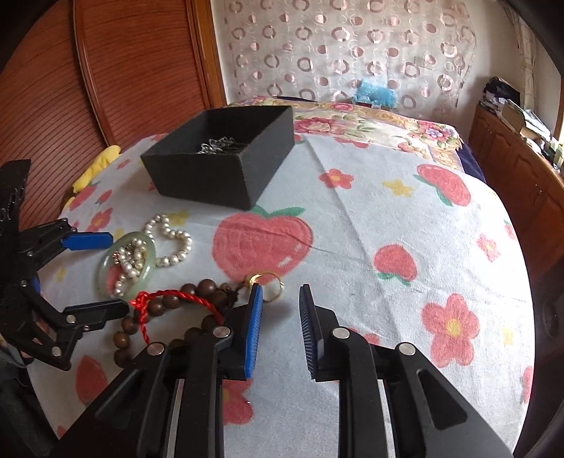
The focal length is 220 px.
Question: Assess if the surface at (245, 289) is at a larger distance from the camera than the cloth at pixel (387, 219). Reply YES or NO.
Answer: NO

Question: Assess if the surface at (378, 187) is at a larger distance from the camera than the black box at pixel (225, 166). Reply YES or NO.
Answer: YES

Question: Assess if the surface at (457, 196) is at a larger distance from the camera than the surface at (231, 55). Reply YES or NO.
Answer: NO

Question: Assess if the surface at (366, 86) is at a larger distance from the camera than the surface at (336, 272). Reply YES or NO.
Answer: YES

